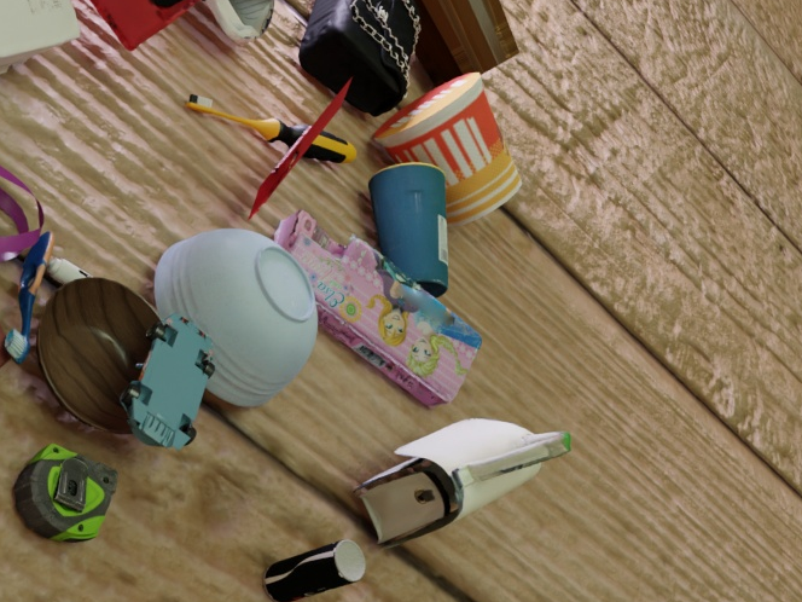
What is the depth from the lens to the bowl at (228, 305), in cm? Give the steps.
Edge pixels: (236, 228), (236, 407)
Actual size across the view ≈ 14.3 cm
Size in pixels = 407 - 228 = 179 px
Focal length ≈ 1110 px
Distance = focal length · actual size / size in pixels = 1110 · 14.3 / 179 = 88.7 cm
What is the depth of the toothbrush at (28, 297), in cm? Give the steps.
Edge pixels: (43, 232), (13, 360)
Actual size across the view ≈ 9.3 cm
Size in pixels = √((43 - 13)² + (360 - 232)²) = 131 px
Distance = focal length · actual size / size in pixels = 1110 · 9.3 / 131 = 78.8 cm
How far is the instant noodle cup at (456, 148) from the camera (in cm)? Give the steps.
Edge pixels: (423, 93), (497, 209)
Actual size across the view ≈ 14.4 cm
Size in pixels = √((497 - 423)² + (209 - 93)²) = 138 px
Distance = focal length · actual size / size in pixels = 1110 · 14.4 / 138 = 115.8 cm
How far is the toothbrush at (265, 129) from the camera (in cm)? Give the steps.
Edge pixels: (185, 104), (355, 157)
Actual size across the view ≈ 16.9 cm
Size in pixels = √((355 - 185)² + (157 - 104)²) = 178 px
Distance = focal length · actual size / size in pixels = 1110 · 16.9 / 178 = 105.4 cm
